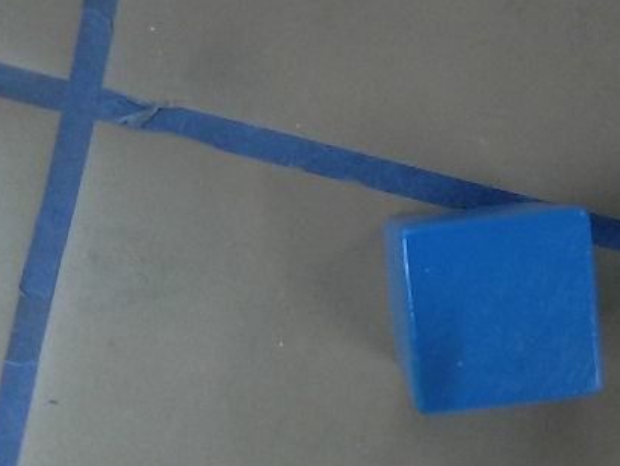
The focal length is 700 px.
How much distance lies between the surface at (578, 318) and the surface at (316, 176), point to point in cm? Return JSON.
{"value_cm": 9.1}
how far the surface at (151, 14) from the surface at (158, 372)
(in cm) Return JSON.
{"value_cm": 11.0}
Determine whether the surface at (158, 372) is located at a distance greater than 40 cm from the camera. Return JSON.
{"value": false}
